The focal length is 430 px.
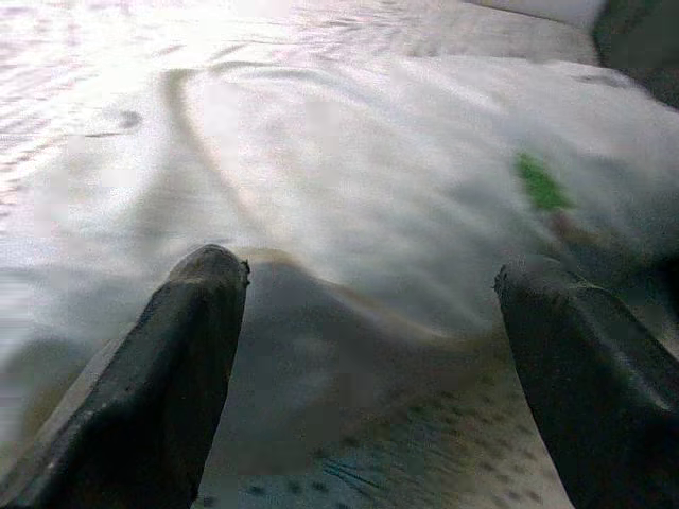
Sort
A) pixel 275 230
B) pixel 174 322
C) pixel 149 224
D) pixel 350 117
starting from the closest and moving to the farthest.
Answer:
pixel 174 322 < pixel 149 224 < pixel 275 230 < pixel 350 117

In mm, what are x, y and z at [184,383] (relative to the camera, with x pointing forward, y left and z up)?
(65, 23, -20)

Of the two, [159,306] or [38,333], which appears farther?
[38,333]

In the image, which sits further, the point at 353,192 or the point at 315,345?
the point at 353,192

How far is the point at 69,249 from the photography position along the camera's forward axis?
151 millimetres

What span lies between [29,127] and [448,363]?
1.742 ft

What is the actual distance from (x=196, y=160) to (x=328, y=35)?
755 millimetres

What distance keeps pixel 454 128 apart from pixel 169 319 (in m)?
0.250

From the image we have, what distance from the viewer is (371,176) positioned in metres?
0.240

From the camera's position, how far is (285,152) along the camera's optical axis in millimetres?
242

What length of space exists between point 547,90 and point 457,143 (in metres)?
0.140

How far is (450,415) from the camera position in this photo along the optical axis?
0.312 m

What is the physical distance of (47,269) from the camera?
0.145 m

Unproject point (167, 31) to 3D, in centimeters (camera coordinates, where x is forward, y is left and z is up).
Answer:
(76.5, 30.1, 38.5)

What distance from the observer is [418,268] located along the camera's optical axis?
8.72 inches

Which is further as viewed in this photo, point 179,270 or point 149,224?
point 149,224

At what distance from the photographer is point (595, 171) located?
0.300m

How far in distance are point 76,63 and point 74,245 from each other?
62.2 cm

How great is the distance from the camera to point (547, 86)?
362mm

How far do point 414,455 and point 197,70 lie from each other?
317mm

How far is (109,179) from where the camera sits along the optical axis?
0.605 ft

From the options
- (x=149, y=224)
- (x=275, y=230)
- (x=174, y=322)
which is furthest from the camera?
(x=275, y=230)

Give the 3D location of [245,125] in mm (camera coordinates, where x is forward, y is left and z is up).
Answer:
(254, 54, 72)
